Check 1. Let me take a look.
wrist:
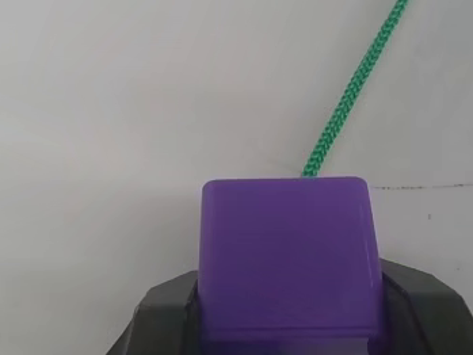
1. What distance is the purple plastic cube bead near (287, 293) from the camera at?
It's 0.080 m away.
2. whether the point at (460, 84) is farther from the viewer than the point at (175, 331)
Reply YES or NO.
YES
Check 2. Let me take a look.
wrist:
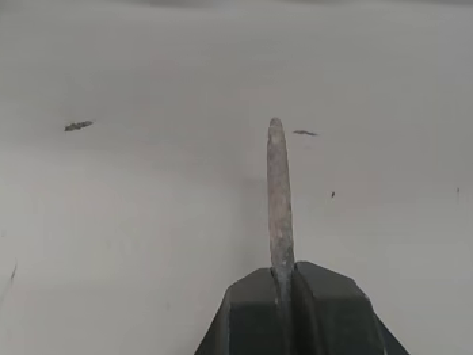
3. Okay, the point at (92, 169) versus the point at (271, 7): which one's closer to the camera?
The point at (92, 169), I think.
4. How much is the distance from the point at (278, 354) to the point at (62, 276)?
0.078 m or so.
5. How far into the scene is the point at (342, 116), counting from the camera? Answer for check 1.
It's roughly 0.118 m from the lens.
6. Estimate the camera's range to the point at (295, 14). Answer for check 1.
Estimated at 0.126 m.
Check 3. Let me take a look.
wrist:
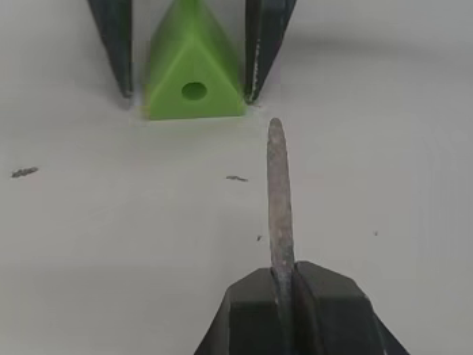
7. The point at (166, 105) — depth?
Close to 0.177 m.
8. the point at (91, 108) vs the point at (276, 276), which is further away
That would be the point at (91, 108).
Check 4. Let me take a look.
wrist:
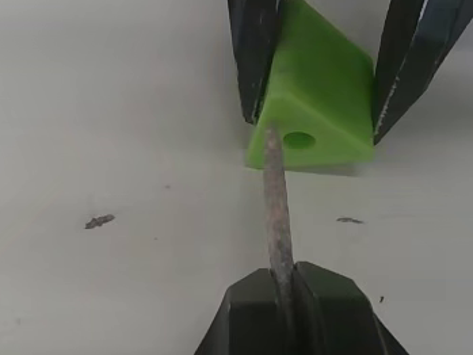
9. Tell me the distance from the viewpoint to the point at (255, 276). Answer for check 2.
Maybe 0.088 m.
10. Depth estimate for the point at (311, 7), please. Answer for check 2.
I'd estimate 0.198 m.
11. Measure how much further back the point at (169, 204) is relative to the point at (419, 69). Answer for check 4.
by 0.024 m
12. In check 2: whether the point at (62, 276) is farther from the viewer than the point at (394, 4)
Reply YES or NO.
NO
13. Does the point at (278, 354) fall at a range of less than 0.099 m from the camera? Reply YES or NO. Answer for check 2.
YES
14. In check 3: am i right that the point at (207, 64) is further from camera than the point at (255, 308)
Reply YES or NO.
YES
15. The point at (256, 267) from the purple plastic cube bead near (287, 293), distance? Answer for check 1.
About 0.006 m, straight-line.
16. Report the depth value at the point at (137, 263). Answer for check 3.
I'd estimate 0.147 m.
